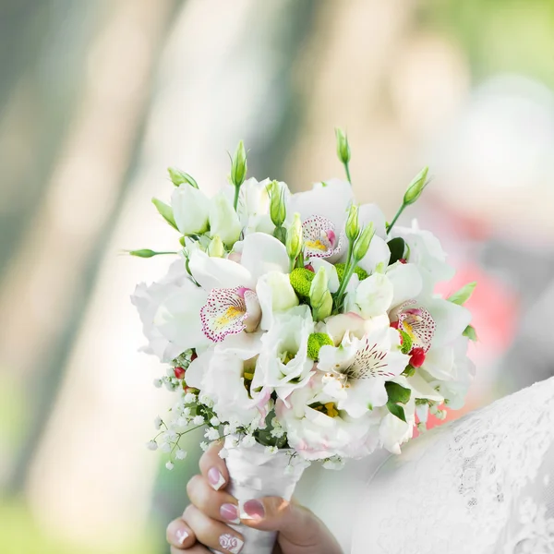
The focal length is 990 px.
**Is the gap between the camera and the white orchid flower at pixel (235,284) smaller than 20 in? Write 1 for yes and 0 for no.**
0

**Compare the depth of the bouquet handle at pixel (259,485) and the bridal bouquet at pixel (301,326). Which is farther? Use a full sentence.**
Of the bouquet handle at pixel (259,485) and the bridal bouquet at pixel (301,326), the more distant from the viewpoint is the bouquet handle.

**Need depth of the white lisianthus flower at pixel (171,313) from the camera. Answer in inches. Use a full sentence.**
From the viewpoint of this photo, the white lisianthus flower at pixel (171,313) is 25.6 in away.

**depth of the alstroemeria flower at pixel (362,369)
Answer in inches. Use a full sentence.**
The distance from the camera to the alstroemeria flower at pixel (362,369) is 24.7 in.

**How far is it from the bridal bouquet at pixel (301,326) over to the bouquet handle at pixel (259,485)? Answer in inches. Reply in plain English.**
Straight-line distance, the bridal bouquet at pixel (301,326) to the bouquet handle at pixel (259,485): 6.3 in.

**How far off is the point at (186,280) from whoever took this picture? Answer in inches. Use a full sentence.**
In camera coordinates, the point at (186,280) has a depth of 26.9 in.

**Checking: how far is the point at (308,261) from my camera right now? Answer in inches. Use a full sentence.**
The camera's distance to the point at (308,261) comes out to 26.0 in.

